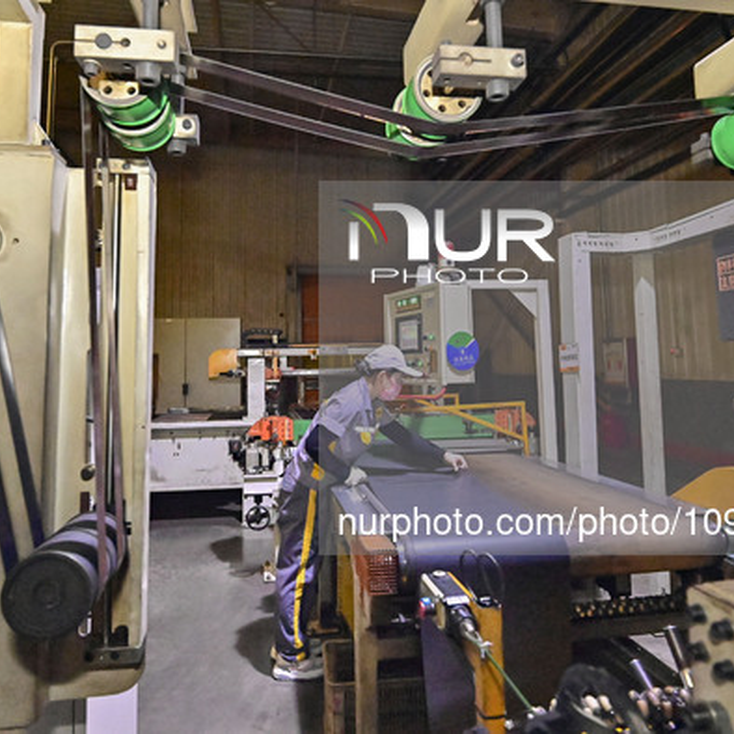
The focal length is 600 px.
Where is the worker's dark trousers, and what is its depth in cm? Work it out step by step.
Position in the image: (297, 567)
Opposite edges: (291, 464), (293, 658)
Size in the image = sqrt((293 - 291)^2 + (658 - 464)^2) = 194 px
Actual size: about 96.2 cm
Distance = focal length * actual size / size in the image = 600 * 96.2 / 194 = 297.5 cm
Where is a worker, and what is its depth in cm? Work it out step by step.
Position in the image: (321, 475)
Opposite edges: (276, 677), (388, 345)
Size in the image = sqrt((388 - 276)^2 + (677 - 345)^2) = 350 px
Actual size: about 175.2 cm
Distance = focal length * actual size / size in the image = 600 * 175.2 / 350 = 300.3 cm
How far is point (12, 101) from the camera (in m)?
1.354
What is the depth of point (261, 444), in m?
4.157
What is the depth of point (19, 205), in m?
1.270
